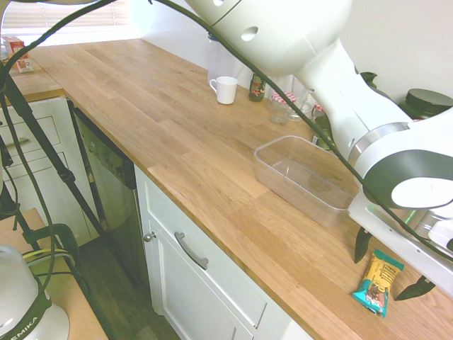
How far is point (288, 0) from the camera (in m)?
0.179
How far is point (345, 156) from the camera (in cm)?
36.0
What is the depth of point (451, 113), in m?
0.294
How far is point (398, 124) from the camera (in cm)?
31.3
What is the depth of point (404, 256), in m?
0.424
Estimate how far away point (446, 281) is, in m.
0.380
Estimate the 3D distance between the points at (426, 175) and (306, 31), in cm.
19.6
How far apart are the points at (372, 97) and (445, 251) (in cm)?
22.4
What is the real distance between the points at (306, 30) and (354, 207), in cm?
37.0
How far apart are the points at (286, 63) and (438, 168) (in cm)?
19.5
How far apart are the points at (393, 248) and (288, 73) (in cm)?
35.9
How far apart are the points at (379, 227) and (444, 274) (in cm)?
10.0
